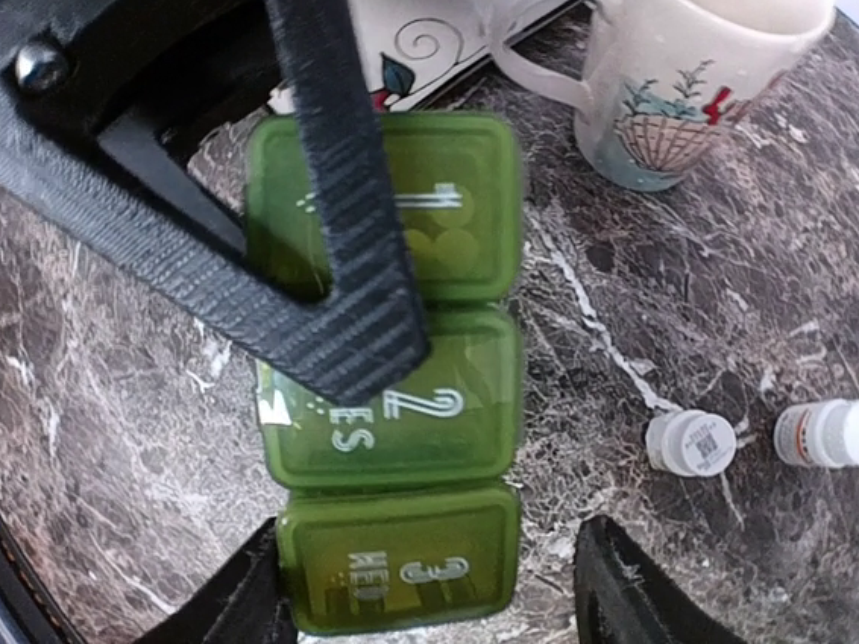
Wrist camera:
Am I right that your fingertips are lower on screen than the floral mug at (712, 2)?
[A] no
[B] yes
[B] yes
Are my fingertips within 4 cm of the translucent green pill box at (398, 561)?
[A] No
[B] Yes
[B] Yes
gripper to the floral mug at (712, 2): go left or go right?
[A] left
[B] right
[B] right
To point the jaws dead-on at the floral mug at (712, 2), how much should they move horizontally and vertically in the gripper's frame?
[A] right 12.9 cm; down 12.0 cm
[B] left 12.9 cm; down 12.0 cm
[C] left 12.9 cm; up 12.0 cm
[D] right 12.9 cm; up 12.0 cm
[D] right 12.9 cm; up 12.0 cm
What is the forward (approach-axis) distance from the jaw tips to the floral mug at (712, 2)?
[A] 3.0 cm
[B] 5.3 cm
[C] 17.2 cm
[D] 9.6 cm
[C] 17.2 cm
